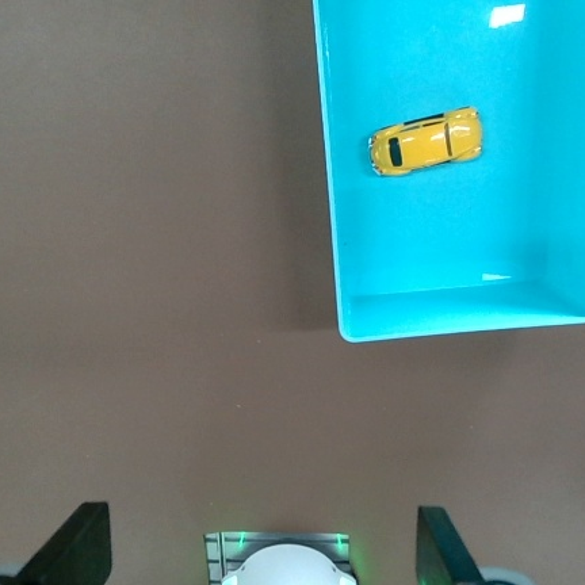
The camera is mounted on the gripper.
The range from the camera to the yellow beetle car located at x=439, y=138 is 48.5 centimetres.
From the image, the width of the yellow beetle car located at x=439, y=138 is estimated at 4.5 centimetres.
